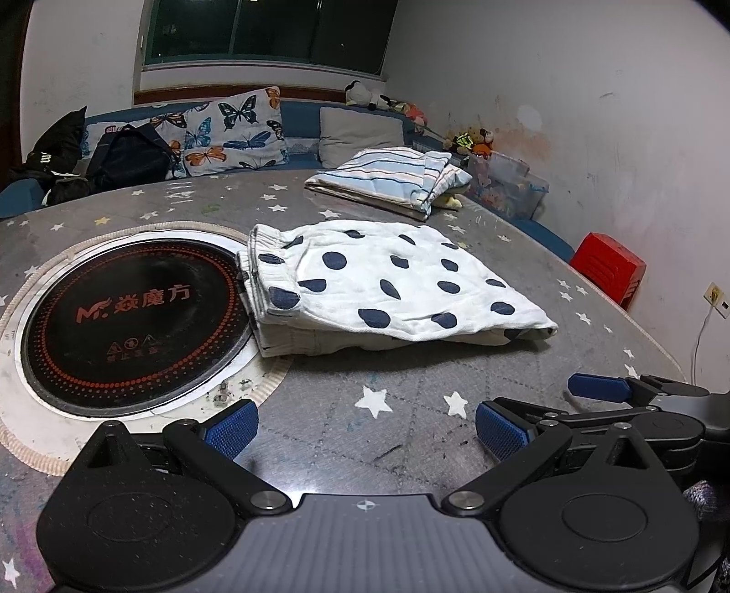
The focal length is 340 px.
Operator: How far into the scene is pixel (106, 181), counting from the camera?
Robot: Roughly 102.9 centimetres from the viewpoint.
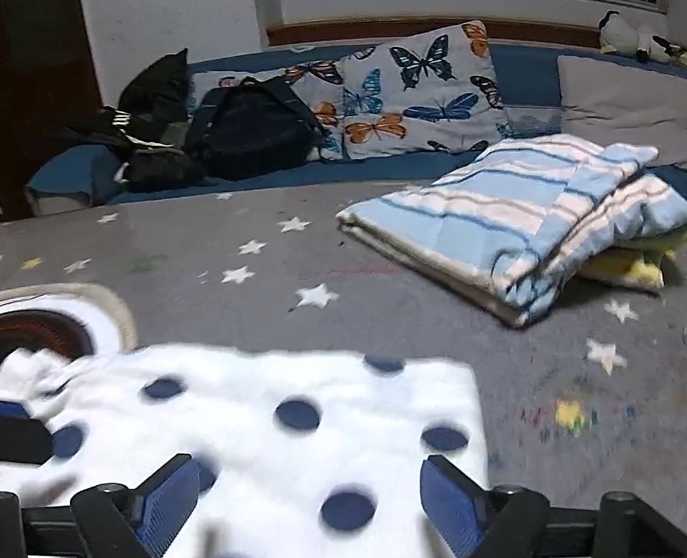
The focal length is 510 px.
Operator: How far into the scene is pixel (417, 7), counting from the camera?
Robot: Roughly 214.0 centimetres from the viewpoint.
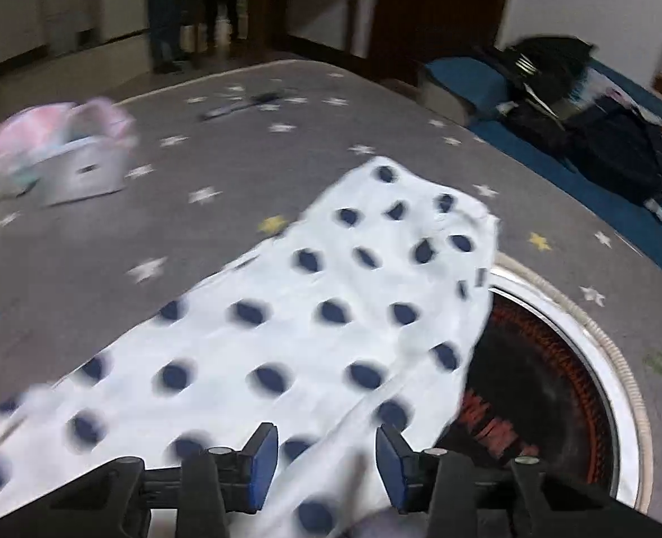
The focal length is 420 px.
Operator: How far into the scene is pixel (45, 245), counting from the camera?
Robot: Roughly 30.1 centimetres from the viewpoint.
